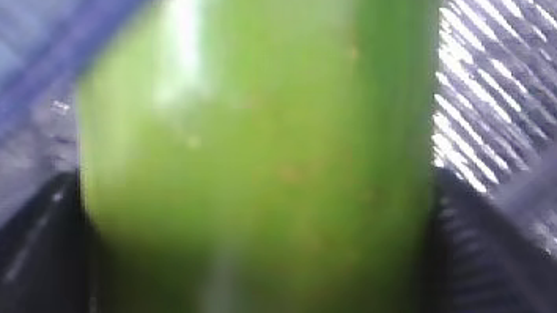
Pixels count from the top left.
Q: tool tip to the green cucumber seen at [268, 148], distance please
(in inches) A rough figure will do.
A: 1 in.
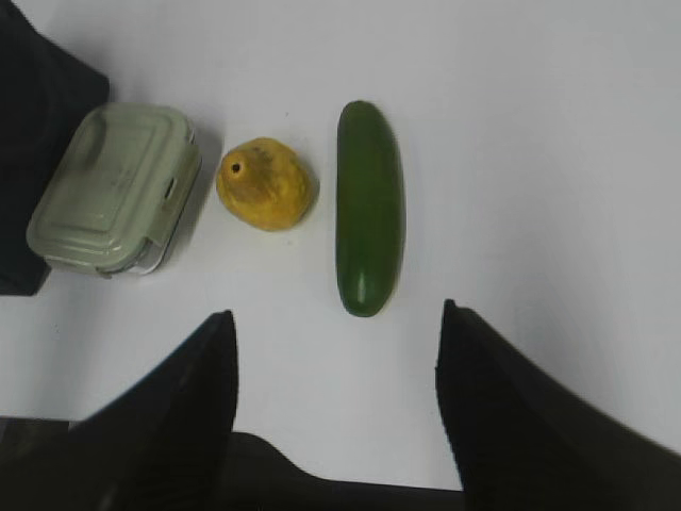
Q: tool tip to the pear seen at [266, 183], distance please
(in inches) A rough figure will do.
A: 10 in.
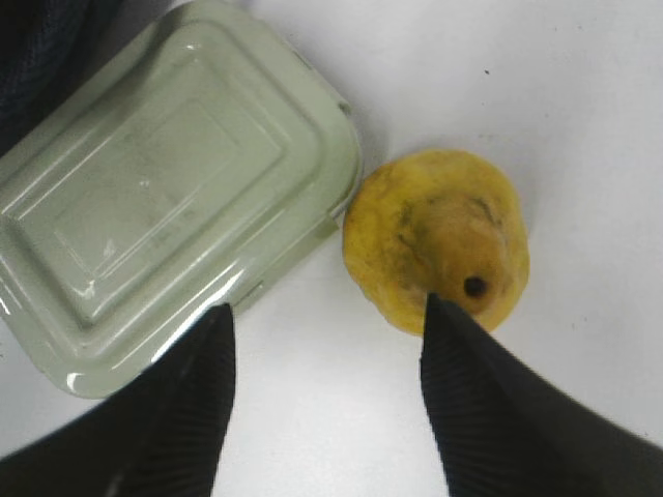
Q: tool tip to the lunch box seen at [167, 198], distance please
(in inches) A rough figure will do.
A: 4 in.
